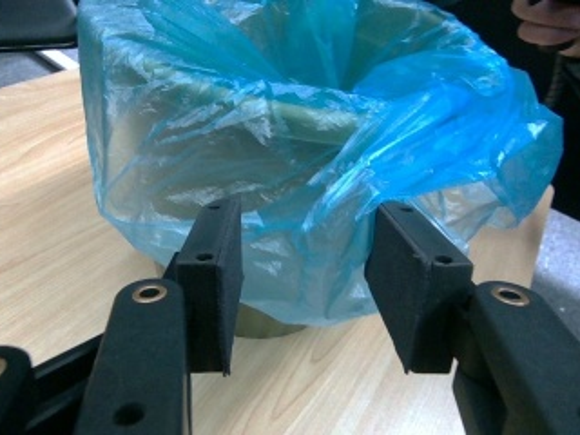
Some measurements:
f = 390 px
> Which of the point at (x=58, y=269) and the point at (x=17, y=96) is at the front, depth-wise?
The point at (x=58, y=269)
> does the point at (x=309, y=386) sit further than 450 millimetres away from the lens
No
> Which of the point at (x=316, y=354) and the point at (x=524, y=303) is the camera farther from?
The point at (x=316, y=354)
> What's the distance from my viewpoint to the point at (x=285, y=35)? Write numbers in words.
Two hundred seventy millimetres
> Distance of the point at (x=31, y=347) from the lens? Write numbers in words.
Two hundred fifty-one millimetres
